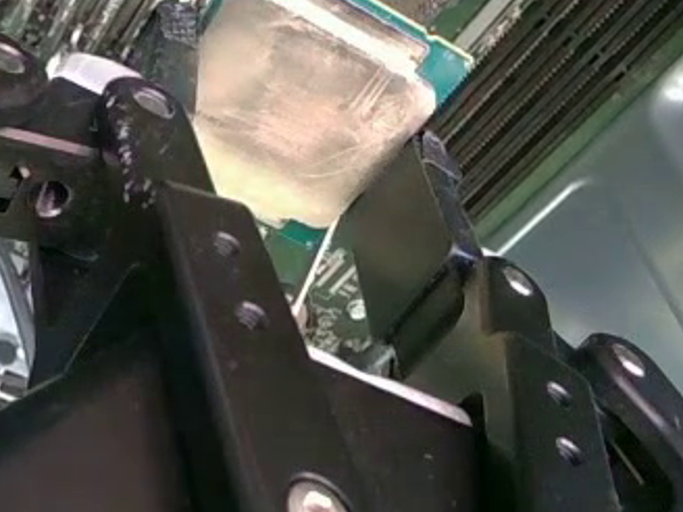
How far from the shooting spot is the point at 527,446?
8.9 cm

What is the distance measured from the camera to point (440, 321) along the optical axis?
0.12m

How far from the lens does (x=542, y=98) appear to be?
242 mm

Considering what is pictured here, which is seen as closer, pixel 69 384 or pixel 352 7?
pixel 69 384

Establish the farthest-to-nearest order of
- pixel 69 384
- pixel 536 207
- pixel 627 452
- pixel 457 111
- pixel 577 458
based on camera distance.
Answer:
pixel 536 207, pixel 457 111, pixel 627 452, pixel 577 458, pixel 69 384

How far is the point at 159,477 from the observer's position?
0.07 m

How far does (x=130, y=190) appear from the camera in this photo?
9.4cm

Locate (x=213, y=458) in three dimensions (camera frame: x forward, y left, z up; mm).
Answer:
(66, 10, -16)

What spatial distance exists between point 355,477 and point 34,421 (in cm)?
2.6

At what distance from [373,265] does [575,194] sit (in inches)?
5.21

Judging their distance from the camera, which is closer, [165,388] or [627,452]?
[165,388]

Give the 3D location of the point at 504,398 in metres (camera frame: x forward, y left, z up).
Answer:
(0.097, -0.018, -0.015)

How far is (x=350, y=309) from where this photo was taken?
0.980 feet

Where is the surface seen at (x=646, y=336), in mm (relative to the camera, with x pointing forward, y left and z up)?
(217, -74, -19)

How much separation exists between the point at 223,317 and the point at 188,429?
0.01 meters

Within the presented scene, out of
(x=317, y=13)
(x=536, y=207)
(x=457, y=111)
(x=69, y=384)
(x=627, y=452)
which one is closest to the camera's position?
(x=69, y=384)

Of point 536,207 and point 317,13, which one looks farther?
point 536,207

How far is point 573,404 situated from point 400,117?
0.06m

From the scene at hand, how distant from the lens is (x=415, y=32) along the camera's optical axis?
13.9cm

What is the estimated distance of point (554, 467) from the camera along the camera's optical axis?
8.8 cm

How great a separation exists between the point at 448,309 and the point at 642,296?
0.12 meters

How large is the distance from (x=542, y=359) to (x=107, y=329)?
5.2 centimetres

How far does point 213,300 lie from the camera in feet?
0.26
